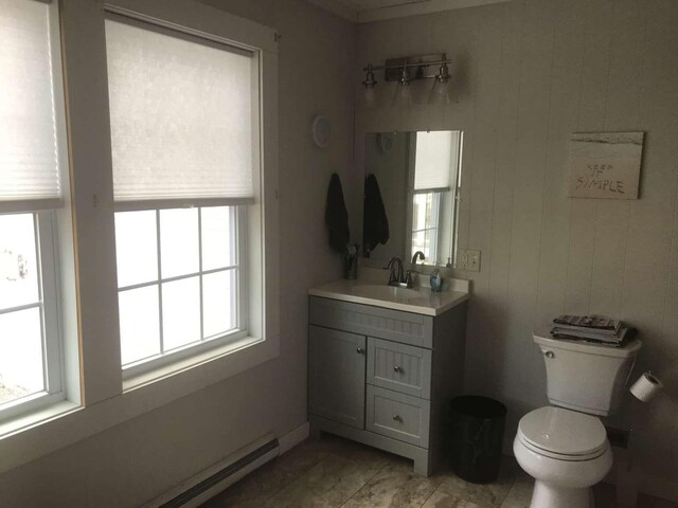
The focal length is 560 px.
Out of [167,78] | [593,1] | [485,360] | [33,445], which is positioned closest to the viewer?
[33,445]

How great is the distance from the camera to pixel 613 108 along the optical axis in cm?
258

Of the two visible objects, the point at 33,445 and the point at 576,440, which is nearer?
the point at 33,445

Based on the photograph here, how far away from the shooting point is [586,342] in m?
2.51

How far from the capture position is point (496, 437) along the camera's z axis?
2740mm

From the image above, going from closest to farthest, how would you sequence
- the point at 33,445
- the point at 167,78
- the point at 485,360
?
the point at 33,445 < the point at 167,78 < the point at 485,360

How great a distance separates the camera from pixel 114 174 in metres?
2.04

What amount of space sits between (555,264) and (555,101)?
2.63 feet

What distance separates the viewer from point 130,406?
2.17 m

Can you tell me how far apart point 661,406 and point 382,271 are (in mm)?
1563

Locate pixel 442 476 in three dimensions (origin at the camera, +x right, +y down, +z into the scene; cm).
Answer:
(52, 113, 282)

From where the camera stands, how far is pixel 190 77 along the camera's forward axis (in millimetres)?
2277

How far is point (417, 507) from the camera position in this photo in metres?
2.57

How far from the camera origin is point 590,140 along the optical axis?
2.64 meters

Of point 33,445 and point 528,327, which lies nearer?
point 33,445

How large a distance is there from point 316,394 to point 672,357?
1.79 meters

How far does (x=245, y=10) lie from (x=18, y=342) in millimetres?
1644

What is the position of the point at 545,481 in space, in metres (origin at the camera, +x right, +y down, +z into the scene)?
(0.83, 0.91, 2.24)

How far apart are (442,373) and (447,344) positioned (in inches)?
5.8

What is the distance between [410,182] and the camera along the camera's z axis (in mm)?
3162

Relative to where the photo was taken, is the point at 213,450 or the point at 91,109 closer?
the point at 91,109

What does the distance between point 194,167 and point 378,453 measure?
1.81 meters

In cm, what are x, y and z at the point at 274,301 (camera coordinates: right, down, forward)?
(-32, 24, 282)
